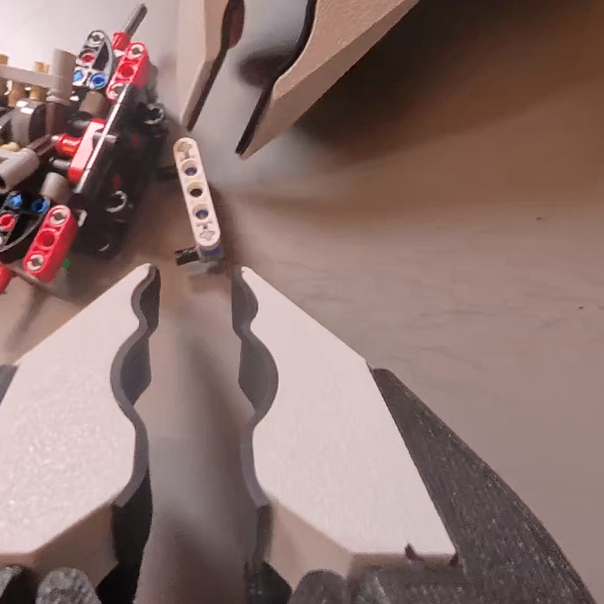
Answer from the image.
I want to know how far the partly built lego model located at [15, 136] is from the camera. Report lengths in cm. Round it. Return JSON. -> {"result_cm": 15}
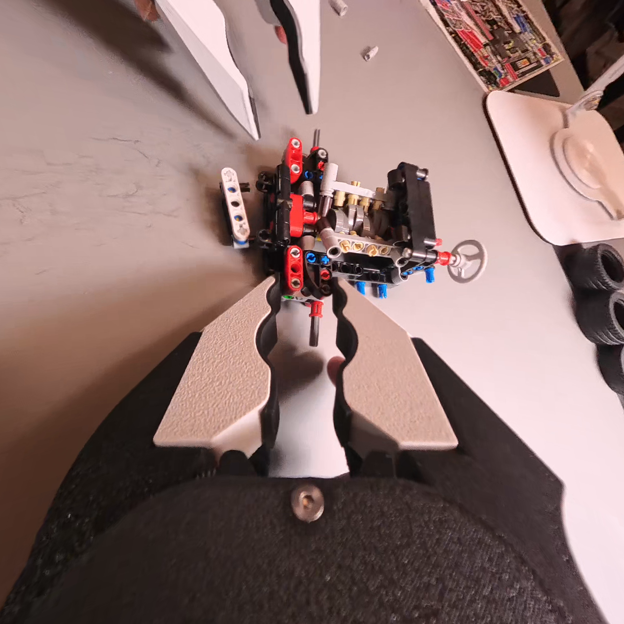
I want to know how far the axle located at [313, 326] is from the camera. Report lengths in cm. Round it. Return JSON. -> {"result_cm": 15}
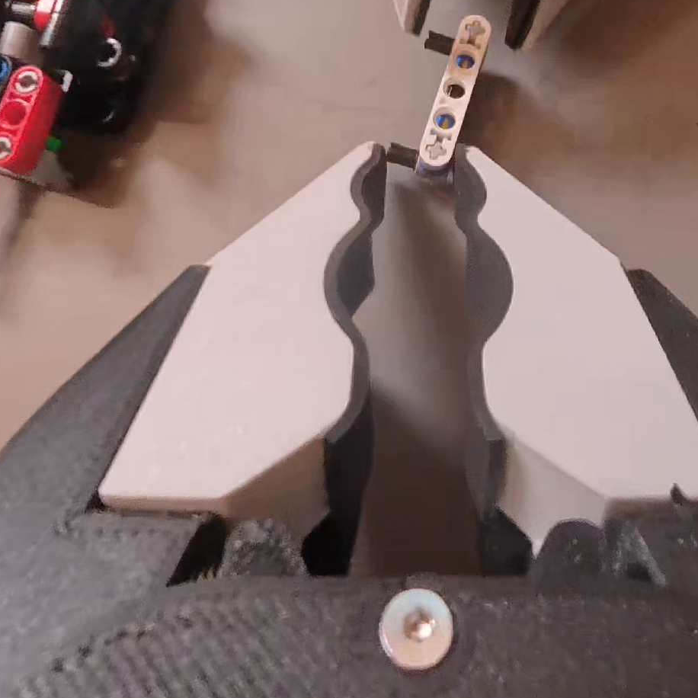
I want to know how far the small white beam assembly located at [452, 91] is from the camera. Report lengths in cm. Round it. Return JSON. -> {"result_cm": 14}
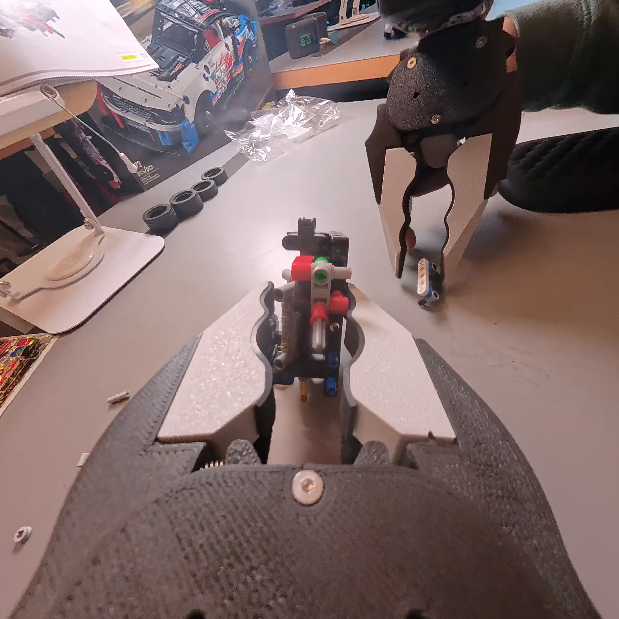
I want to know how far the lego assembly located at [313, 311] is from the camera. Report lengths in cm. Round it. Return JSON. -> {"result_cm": 11}
